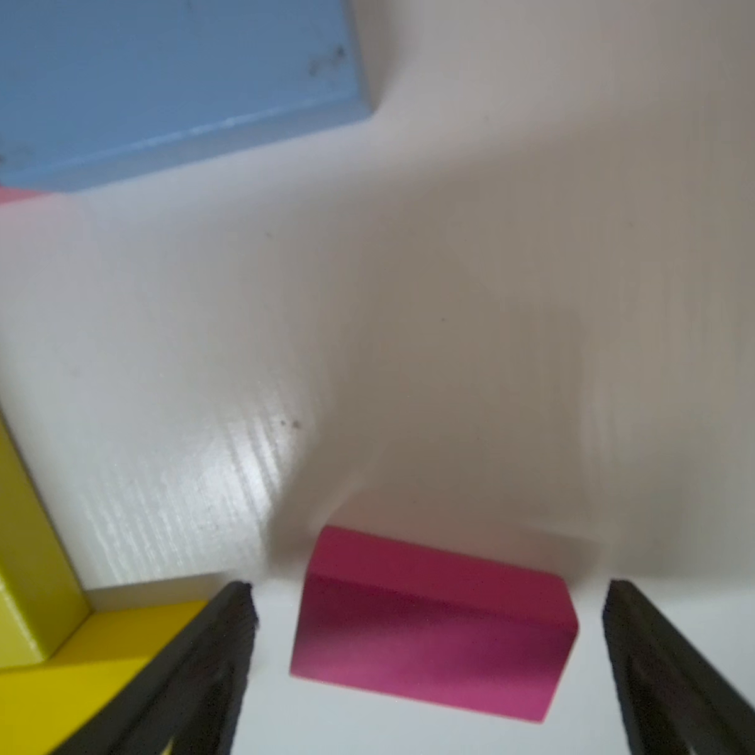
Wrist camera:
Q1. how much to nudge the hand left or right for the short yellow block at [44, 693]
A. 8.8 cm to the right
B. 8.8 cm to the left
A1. B. 8.8 cm to the left

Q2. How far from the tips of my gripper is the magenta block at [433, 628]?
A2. 0.4 cm

